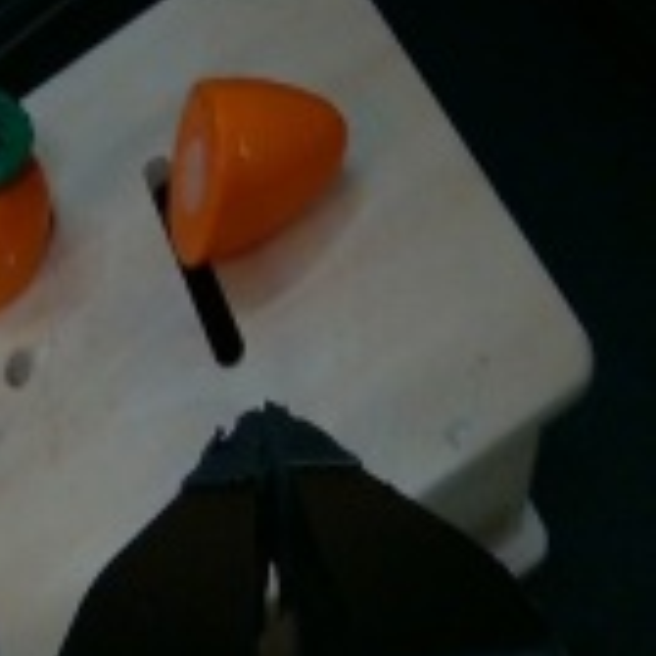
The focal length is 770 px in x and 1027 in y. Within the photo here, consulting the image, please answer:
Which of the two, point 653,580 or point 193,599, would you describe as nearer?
point 193,599

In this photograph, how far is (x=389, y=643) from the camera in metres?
0.079

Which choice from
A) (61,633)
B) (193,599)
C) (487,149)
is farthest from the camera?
(487,149)

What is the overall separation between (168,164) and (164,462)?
2.68 inches

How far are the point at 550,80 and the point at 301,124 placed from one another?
0.193m

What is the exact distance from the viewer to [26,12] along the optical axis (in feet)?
1.291

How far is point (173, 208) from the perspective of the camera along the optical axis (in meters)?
0.197

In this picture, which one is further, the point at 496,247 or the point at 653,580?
the point at 653,580

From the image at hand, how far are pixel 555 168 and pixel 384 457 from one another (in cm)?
17.9

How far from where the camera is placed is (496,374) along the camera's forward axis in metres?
0.180

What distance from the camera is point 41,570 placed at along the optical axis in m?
0.175

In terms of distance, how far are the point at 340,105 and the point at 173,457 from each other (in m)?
0.085

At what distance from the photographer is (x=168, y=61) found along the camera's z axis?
0.749 feet

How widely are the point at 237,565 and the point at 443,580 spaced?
24 millimetres

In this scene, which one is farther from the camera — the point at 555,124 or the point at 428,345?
the point at 555,124

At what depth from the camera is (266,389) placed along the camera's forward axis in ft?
0.608

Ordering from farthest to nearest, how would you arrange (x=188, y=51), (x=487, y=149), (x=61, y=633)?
(x=487, y=149)
(x=188, y=51)
(x=61, y=633)

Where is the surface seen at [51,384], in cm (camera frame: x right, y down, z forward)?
(-7.2, 1.1, 19.3)

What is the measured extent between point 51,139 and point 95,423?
74 millimetres

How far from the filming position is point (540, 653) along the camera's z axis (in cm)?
7.7

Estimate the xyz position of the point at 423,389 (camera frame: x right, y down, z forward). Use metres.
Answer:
(0.021, 0.011, 0.181)

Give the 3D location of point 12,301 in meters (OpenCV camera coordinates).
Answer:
(-0.087, -0.006, 0.203)

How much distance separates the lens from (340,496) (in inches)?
4.23
